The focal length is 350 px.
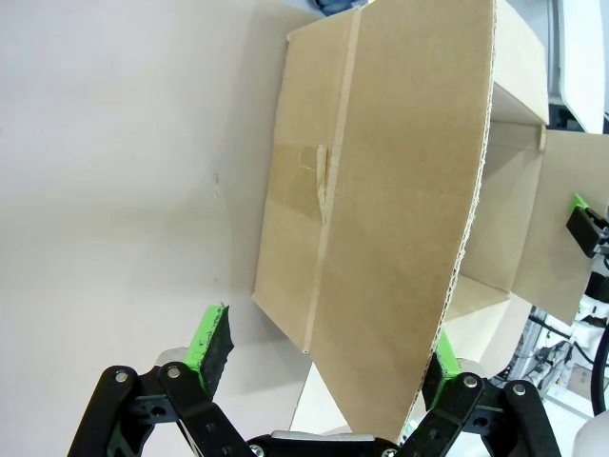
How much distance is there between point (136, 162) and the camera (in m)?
0.25

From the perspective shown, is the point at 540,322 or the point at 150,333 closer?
the point at 150,333

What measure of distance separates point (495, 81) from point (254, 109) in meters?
0.24

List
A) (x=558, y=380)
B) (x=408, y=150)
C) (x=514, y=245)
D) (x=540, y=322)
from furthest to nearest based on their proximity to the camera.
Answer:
(x=558, y=380) → (x=540, y=322) → (x=514, y=245) → (x=408, y=150)

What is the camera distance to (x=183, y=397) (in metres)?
0.08

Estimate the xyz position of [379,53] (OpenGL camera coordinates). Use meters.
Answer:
(0.040, 0.098, -0.168)

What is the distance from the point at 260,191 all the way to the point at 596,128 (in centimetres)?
121.4

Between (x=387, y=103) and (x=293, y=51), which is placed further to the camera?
(x=293, y=51)

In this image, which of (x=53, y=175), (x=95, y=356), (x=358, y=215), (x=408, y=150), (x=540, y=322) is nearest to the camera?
(x=408, y=150)

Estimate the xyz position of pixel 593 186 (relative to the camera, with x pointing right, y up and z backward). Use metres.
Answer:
(0.346, 0.057, -0.308)

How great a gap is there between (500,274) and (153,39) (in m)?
0.50

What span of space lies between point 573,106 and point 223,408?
103.5 cm

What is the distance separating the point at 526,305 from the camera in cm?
75.0

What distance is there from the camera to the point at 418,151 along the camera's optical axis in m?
0.13

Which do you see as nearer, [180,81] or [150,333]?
[180,81]

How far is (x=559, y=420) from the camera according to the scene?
47.71 inches

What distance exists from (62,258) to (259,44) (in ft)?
0.82

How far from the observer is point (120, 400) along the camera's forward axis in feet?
0.26

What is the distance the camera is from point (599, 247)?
0.852 feet

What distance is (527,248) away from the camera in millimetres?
400

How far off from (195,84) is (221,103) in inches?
1.10

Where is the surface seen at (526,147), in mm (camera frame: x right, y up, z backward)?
(307, 120, -401)

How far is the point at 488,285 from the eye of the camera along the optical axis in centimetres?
45.5
